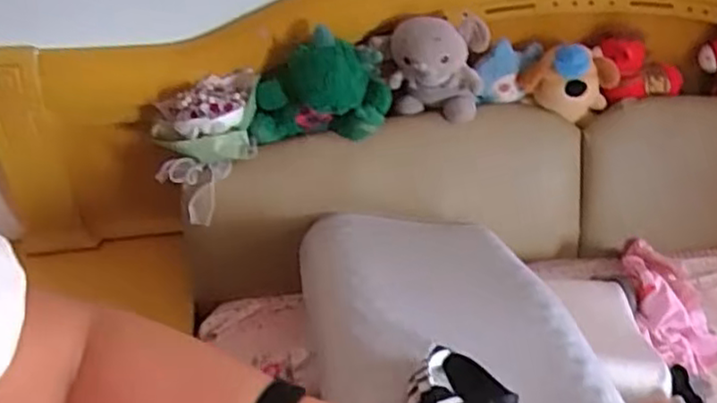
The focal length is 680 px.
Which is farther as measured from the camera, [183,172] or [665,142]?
[665,142]

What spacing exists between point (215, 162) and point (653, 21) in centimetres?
88.5

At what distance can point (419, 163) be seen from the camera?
4.609ft

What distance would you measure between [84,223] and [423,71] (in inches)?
28.28

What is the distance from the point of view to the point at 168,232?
1.387m

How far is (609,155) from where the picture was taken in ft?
4.493

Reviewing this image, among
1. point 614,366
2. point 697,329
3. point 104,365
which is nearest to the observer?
point 104,365

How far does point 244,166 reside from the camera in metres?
1.470

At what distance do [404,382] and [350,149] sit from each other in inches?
25.63

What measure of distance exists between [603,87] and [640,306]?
1.392 feet

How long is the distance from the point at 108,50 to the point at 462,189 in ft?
2.394

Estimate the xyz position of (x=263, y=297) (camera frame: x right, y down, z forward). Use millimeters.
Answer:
(-175, 178, 1343)

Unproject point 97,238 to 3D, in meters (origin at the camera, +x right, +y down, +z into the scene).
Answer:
(-0.494, 0.066, 1.400)

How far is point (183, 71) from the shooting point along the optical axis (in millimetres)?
1192

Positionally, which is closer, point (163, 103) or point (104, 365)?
point (104, 365)

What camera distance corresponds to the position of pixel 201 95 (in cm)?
117.5

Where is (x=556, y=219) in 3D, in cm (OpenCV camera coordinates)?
(43.6, 4.0, 146.9)

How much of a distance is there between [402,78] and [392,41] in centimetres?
7.5

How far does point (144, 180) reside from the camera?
51.94 inches

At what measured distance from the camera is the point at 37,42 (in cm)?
116.7

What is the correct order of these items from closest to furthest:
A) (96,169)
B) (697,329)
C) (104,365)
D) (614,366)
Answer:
(104,365) < (614,366) < (697,329) < (96,169)

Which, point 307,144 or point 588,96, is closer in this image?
point 588,96

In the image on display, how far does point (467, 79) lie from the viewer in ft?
3.962
